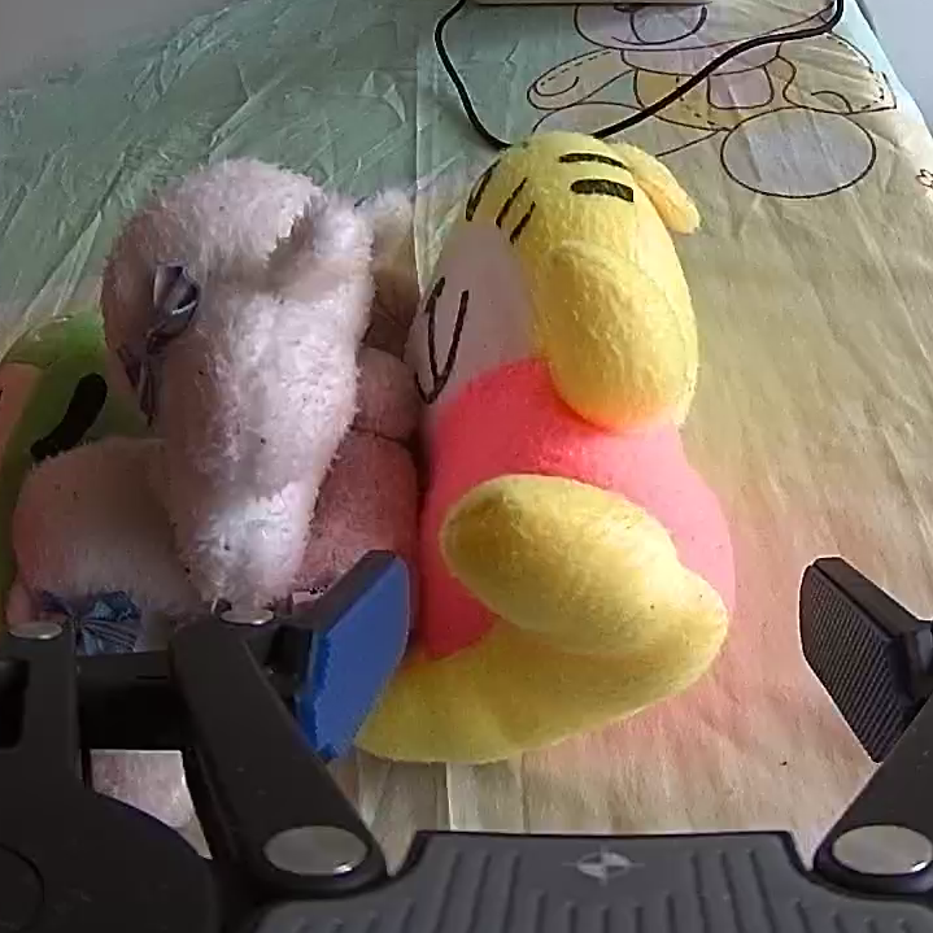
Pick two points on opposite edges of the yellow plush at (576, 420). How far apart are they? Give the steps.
Real size ≈ 16.0 cm
Opposite edges: (535, 747), (611, 142)
Size in the image = sqrt((611 - 535)^2 + (747 - 142)^2) = 610 px
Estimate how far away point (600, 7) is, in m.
0.520
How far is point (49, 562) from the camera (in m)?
0.239
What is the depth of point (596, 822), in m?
0.233
